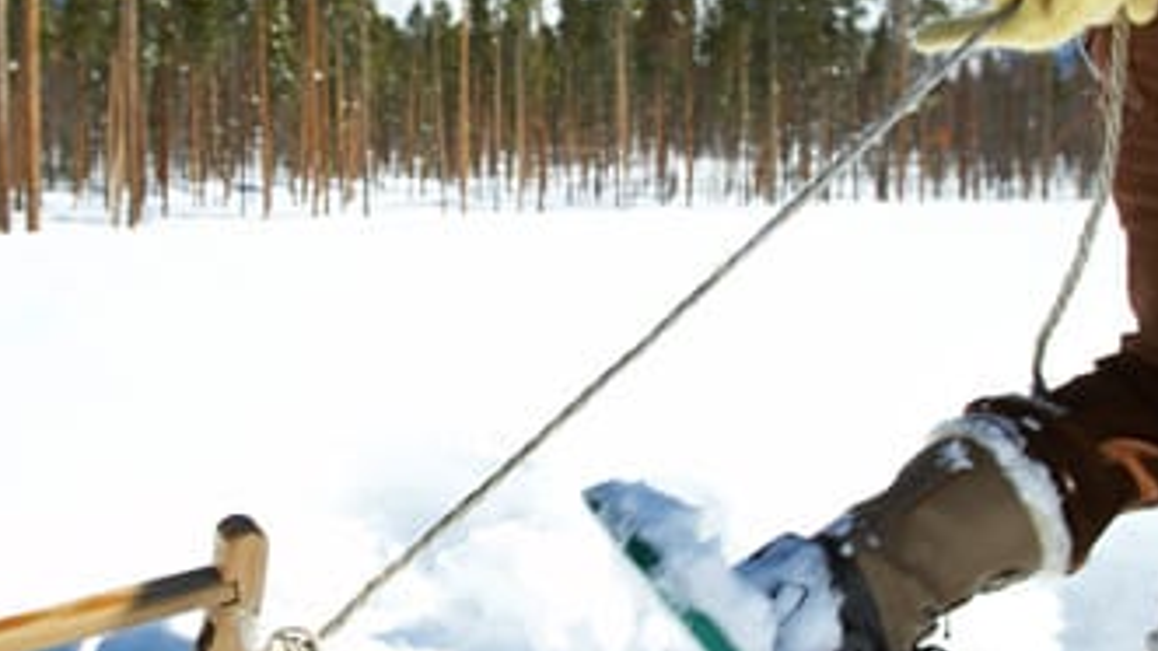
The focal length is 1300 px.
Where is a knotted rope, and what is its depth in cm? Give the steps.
Position in the image: (1100, 194)
Opposite edges: (1040, 397), (1128, 22)
Size in pixels = √((1128 - 1040)² + (397 - 22)²) = 385 px
Real size ≈ 40.1 cm
Distance from the camera = focal length × real size / size in pixels = 1300 × 40.1 / 385 = 135.4 cm
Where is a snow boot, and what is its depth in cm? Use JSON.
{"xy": [907, 565], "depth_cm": 125.7}
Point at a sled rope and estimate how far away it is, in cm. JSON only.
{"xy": [309, 642], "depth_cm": 120.4}
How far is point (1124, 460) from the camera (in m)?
1.320
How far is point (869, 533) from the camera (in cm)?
126.6
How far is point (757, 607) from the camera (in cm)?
120.5
